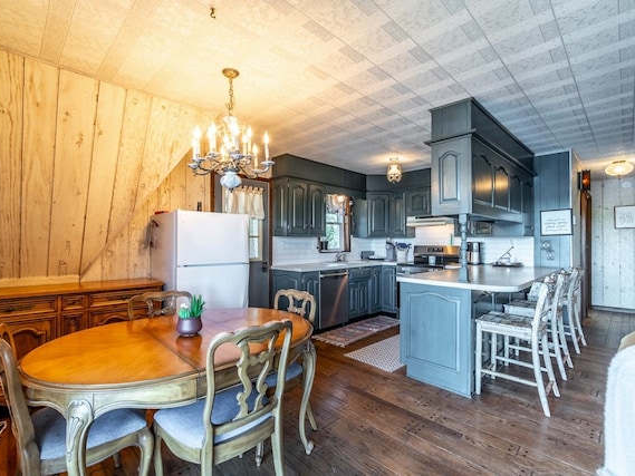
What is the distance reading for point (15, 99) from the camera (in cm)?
213

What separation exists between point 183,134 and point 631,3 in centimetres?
318

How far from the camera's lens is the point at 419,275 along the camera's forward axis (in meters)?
3.18

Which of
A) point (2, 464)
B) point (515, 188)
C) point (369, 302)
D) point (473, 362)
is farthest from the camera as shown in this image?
point (369, 302)

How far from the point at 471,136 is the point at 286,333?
2.44 m

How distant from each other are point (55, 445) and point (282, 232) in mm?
3525

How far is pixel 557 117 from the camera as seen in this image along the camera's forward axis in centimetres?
330

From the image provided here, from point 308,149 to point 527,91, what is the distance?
2.50m

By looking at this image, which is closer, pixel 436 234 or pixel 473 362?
pixel 473 362

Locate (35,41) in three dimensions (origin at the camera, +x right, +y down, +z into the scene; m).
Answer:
(-1.70, -1.18, 1.93)

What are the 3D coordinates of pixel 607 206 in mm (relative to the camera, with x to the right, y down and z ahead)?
(5416, -585, 6124)

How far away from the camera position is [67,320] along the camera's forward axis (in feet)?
9.13

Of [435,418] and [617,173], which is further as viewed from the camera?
[617,173]

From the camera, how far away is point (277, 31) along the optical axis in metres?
1.94

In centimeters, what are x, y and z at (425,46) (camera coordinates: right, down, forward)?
(70, -124, 210)

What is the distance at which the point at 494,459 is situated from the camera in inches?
75.0

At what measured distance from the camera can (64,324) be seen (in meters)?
2.77

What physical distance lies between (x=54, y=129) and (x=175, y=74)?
976 millimetres

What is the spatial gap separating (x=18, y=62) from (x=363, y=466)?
327 cm

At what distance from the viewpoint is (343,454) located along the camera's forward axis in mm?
1957

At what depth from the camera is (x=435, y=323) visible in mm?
2904

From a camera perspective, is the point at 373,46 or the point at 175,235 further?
the point at 175,235

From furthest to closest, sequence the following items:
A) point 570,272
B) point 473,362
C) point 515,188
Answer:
point 515,188, point 570,272, point 473,362
